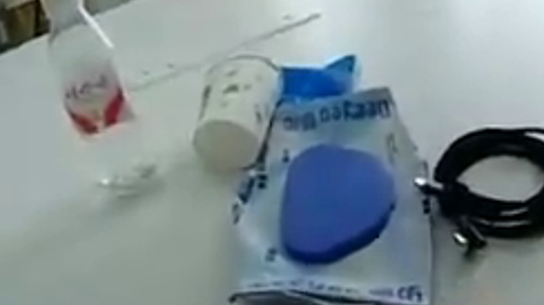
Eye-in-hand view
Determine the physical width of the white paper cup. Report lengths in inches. 2.1 inches
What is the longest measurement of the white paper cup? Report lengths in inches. 3.8 inches
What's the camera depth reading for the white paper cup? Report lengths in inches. 14.5 inches
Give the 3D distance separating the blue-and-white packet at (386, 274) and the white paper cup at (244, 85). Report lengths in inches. 7.4 inches
